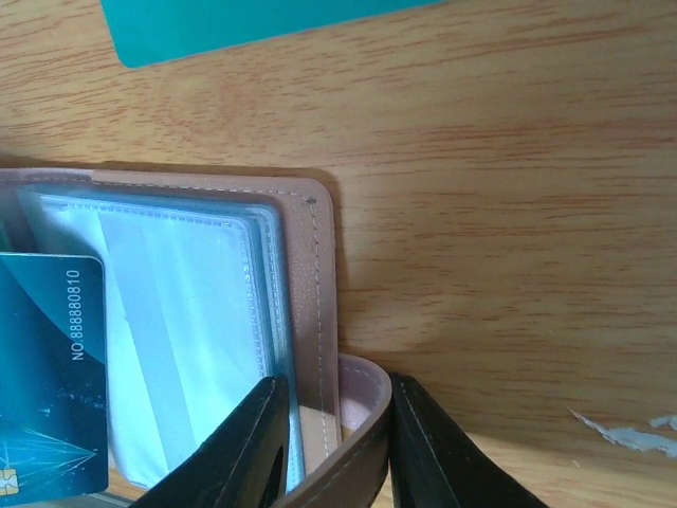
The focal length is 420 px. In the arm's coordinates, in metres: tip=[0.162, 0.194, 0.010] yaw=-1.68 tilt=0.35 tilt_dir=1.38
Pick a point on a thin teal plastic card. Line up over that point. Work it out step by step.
Thin teal plastic card: at (53, 336)
Where the gripper would land: (339, 396)
Offset right in the image ≈ -0.072 m
Offset up in the image ≈ 0.008 m
Image right, in the arm's axes = (cos(yaw), sin(yaw)) = (cos(-1.68), sin(-1.68)) = (-0.109, -0.994)
Image up, in the arm's axes = (-sin(yaw), cos(yaw)) = (0.994, -0.109)
Move = offset right × image right + offset up × image up = -0.072 × (-0.109, -0.994) + 0.008 × (0.994, -0.109) = (0.016, 0.071) m
New position = tip + move = (0.162, 0.194) + (0.016, 0.071) = (0.178, 0.265) m
Distance to move = √(0.016² + 0.071²) = 0.073 m
Lined up to begin with (within 0.02 m)? 0.073 ≥ 0.02, so no
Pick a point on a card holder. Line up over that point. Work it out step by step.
Card holder: at (302, 201)
Where the gripper would land: (339, 396)
Offset right in the image ≈ -0.009 m
Offset up in the image ≈ 0.045 m
Image right, in the arm's axes = (cos(yaw), sin(yaw)) = (cos(-1.68), sin(-1.68)) = (-0.109, -0.994)
Image up, in the arm's axes = (-sin(yaw), cos(yaw)) = (0.994, -0.109)
Move = offset right × image right + offset up × image up = -0.009 × (-0.109, -0.994) + 0.045 × (0.994, -0.109) = (0.046, 0.004) m
New position = tip + move = (0.162, 0.194) + (0.046, 0.004) = (0.208, 0.198) m
Distance to move = √(0.046² + 0.004²) = 0.046 m
Lined up to begin with (within 0.02 m)? 0.046 ≥ 0.02, so no
